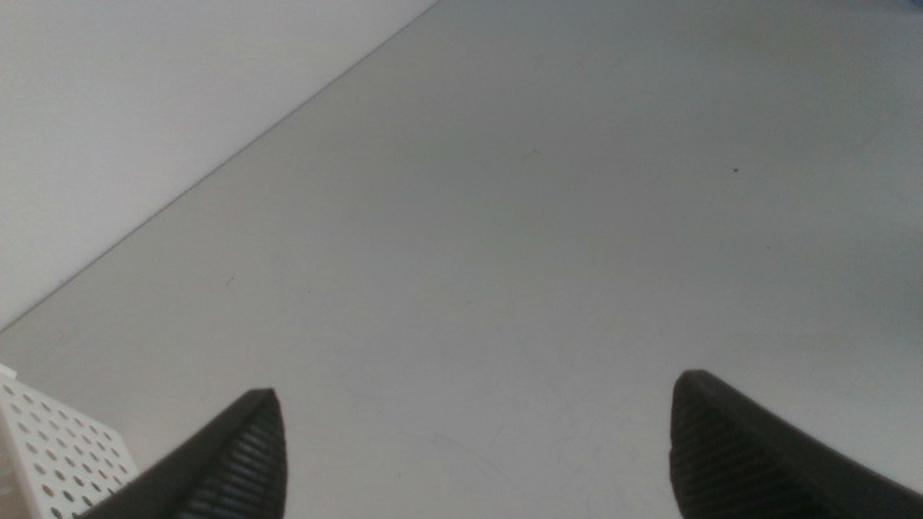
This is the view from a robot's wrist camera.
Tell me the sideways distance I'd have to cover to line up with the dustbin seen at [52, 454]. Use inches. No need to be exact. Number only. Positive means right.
-10
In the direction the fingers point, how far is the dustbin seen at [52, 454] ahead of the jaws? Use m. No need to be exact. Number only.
0.23
